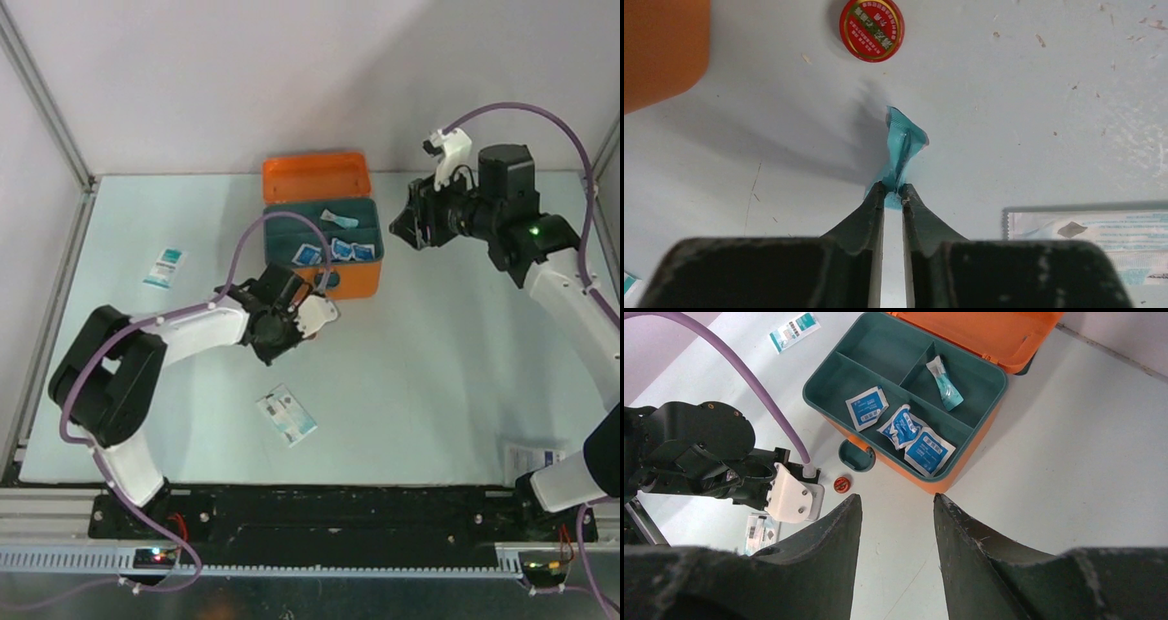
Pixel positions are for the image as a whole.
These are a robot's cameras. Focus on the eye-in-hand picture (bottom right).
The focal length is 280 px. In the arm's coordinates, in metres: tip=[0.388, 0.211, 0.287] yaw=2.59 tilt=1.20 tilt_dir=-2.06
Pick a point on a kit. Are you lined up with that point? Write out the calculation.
Kit: at (945, 480)
Spot straight below the gripper: (931, 535)
Error right in the picture ≈ 0.026 m
Error up in the picture ≈ 0.051 m
Picture right, in the arm's axes = (cos(yaw), sin(yaw)) = (cos(2.59), sin(2.59)) = (-0.852, 0.524)
Picture up, in the arm's axes = (-sin(yaw), cos(yaw)) = (-0.524, -0.852)
Move = error right · picture right + error up · picture up = 0.026 · (-0.852, 0.524) + 0.051 · (-0.524, -0.852) = (-0.049, -0.030) m
New position = tip + move = (0.388, 0.211) + (-0.049, -0.030) = (0.339, 0.181) m
Length of the move = √((-0.049)² + (-0.030)²) = 0.057 m
Lined up (within 0.02 m)? 0.057 ≥ 0.02, so no
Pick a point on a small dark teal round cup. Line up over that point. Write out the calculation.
Small dark teal round cup: at (856, 454)
Spot straight below the gripper: (931, 535)
Error right in the picture ≈ -0.079 m
Error up in the picture ≈ 0.089 m
Picture right, in the arm's axes = (cos(yaw), sin(yaw)) = (cos(2.59), sin(2.59)) = (-0.852, 0.524)
Picture up, in the arm's axes = (-sin(yaw), cos(yaw)) = (-0.524, -0.852)
Move = error right · picture right + error up · picture up = -0.079 · (-0.852, 0.524) + 0.089 · (-0.524, -0.852) = (0.021, -0.117) m
New position = tip + move = (0.388, 0.211) + (0.021, -0.117) = (0.409, 0.094) m
Length of the move = √(0.021² + (-0.117)²) = 0.119 m
Lined up to begin with (within 0.02 m)? 0.119 ≥ 0.02, so no
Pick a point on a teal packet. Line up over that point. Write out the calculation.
Teal packet: at (945, 383)
Spot straight below the gripper: (931, 535)
Error right in the picture ≈ 0.033 m
Error up in the picture ≈ 0.170 m
Picture right, in the arm's axes = (cos(yaw), sin(yaw)) = (cos(2.59), sin(2.59)) = (-0.852, 0.524)
Picture up, in the arm's axes = (-sin(yaw), cos(yaw)) = (-0.524, -0.852)
Move = error right · picture right + error up · picture up = 0.033 · (-0.852, 0.524) + 0.170 · (-0.524, -0.852) = (-0.117, -0.128) m
New position = tip + move = (0.388, 0.211) + (-0.117, -0.128) = (0.271, 0.083) m
Length of the move = √((-0.117)² + (-0.128)²) = 0.173 m
Lined up to begin with (within 0.02 m)? 0.173 ≥ 0.02, so no
